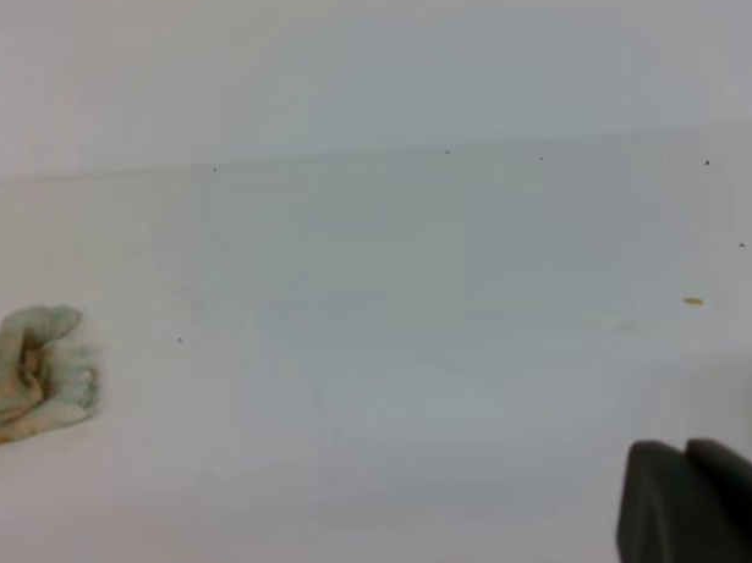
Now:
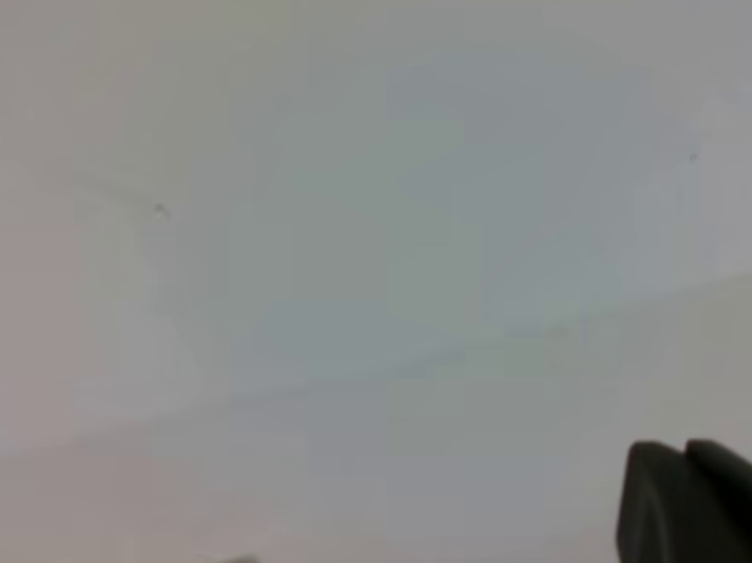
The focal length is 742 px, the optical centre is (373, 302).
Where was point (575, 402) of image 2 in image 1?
[457, 228]
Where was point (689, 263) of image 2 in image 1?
[594, 117]
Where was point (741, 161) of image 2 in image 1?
[667, 9]
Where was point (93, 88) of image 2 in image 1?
out of view
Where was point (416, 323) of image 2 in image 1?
[308, 128]
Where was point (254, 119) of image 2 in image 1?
out of view
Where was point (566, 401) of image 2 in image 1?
[448, 226]
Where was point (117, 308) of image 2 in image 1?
out of view
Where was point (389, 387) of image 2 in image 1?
[267, 191]
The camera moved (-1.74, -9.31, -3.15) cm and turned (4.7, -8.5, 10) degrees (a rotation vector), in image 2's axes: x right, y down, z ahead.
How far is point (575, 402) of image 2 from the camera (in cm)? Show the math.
Same point in image 1: (457, 228)
Lens distortion: small
Without the rotation = (457, 228) rotated by (-4.7, 8.5, -10) degrees = (561, 264)
Parallax in y = 264 - 402 = -138 px
Pixels from centre = 264 - 302 = -38 px
Depth = (focal length * move down - pixels from centre * move ahead) / parallax = (742 * (-9.31) - (-38) * (-3.15)) / (-138) = (-6908.02 - 119.7) / (-138) = -7027.72 / (-138) = 50.9 cm
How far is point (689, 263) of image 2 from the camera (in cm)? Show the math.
Same point in image 1: (594, 117)
Lens distortion: small
Without the rotation = (594, 117) rotated by (-4.7, 8.5, -10) degrees = (682, 126)
Parallax in y = 126 - 263 = -137 px
Pixels from centre = 126 - 302 = -176 px
Depth = (focal length * move down - pixels from centre * move ahead) / parallax = (742 * (-9.31) - (-176) * (-3.15)) / (-137) = (-6908.02 - 554.4) / (-137) = -7462.42 / (-137) = 54.5 cm
